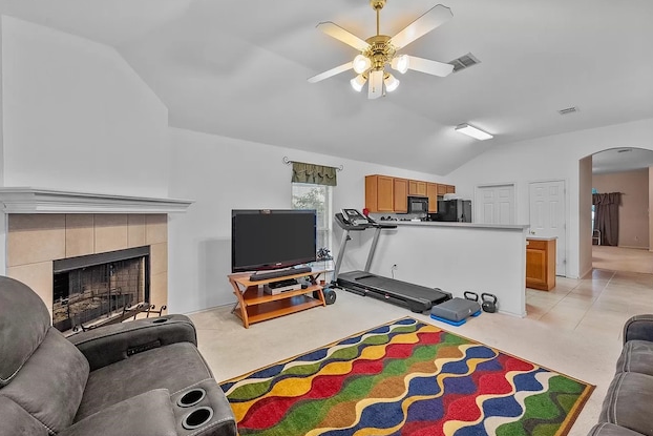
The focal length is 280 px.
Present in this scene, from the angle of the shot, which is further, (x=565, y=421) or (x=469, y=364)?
(x=469, y=364)

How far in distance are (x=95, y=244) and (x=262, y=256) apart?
1.61 meters

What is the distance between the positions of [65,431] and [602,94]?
5.79m

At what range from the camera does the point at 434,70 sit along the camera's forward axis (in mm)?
2304

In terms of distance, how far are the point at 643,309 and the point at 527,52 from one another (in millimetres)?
3452

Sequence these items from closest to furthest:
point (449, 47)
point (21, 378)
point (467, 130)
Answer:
1. point (21, 378)
2. point (449, 47)
3. point (467, 130)

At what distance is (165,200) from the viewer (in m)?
2.64

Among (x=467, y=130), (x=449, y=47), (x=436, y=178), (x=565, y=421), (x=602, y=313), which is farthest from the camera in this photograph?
(x=436, y=178)

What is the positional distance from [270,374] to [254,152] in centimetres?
286

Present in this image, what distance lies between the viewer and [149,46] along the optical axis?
7.85ft

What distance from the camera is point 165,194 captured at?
2.92 metres

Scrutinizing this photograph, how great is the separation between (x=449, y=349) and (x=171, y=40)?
3616 mm

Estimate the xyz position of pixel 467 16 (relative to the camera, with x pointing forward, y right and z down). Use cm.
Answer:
(230, 114, -164)

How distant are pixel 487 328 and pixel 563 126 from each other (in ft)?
13.9

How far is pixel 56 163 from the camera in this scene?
1.96 metres

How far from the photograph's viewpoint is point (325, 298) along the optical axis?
377 centimetres

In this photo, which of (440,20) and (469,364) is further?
(469,364)

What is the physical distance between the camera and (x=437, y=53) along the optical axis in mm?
2823

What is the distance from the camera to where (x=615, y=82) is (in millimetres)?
3468

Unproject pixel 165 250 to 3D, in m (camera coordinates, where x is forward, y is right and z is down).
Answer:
(3.12, -1.80, 0.36)

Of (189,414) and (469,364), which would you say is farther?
(469,364)

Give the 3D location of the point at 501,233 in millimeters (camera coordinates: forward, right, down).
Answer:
(3479, 2138, 194)

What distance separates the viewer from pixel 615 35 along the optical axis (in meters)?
2.56
